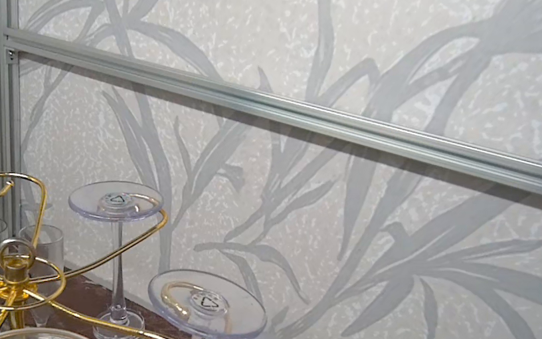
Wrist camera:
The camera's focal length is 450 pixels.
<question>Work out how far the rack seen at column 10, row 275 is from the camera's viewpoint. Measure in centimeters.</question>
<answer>24.0</answer>
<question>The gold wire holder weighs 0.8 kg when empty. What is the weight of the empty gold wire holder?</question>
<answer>The empty gold wire holder weighs 0.8 kg.</answer>
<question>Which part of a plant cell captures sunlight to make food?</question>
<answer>The chloroplast</answer>
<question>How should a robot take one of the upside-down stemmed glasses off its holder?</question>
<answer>Grip it gently by the stem or base and ease it clear of the gold wire without knocking the glass next to it.</answer>
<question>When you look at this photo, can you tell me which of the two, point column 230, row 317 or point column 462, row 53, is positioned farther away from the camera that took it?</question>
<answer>point column 462, row 53</answer>
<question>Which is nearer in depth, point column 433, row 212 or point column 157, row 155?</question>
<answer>point column 433, row 212</answer>
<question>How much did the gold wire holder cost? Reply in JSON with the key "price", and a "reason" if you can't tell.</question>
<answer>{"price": null, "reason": "The photo doesn't show what the holder cost."}</answer>
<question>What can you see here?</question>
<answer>Clear stemmed glasses hang upside down on a gold wire holder, in front of a pale backdrop with a grey leaf pattern and a metal rail across it.</answer>
